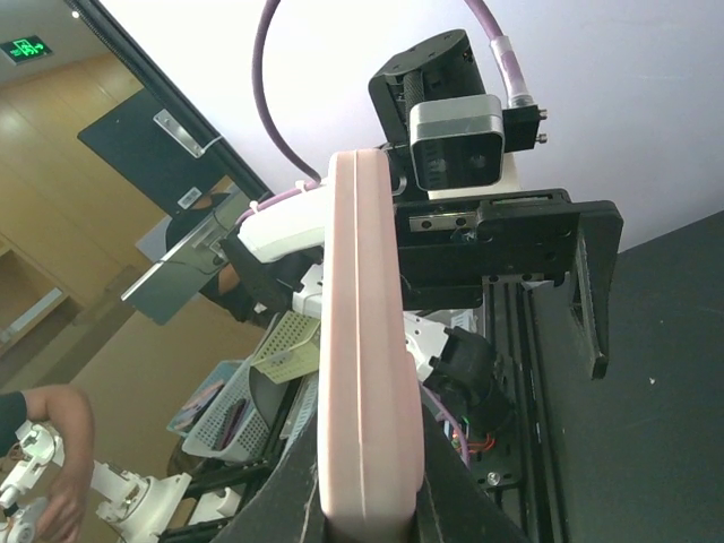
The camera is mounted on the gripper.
- nearer the camera, the point at (428, 146) or the point at (220, 194): The point at (428, 146).
- sensor-to-point at (544, 480) distance: 50.3 centimeters.
- the point at (42, 303) camera distance: 312.2 centimeters.
- proximity winner the point at (697, 278) vs the point at (499, 229): The point at (499, 229).
- camera range to the point at (115, 287): 345.4 centimeters.
